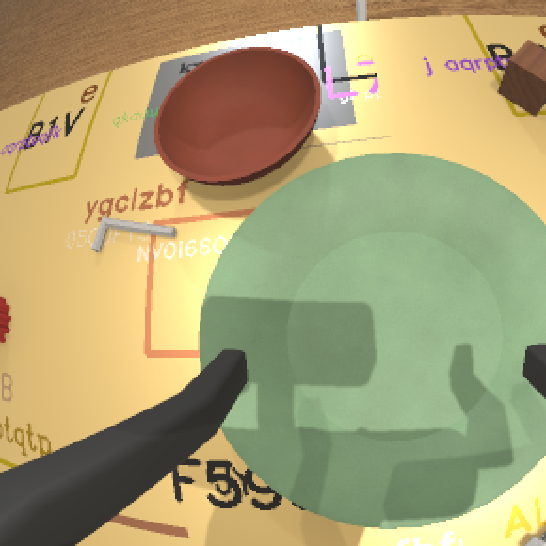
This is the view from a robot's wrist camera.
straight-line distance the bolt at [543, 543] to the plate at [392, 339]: 4.9 inches
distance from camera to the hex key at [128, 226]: 8.4 inches
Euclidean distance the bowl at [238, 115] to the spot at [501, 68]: 7.2 inches
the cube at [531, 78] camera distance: 6.1 inches
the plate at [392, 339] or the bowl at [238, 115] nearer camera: the plate
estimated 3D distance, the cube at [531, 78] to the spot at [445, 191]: 3.7 inches
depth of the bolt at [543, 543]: 4.3 inches
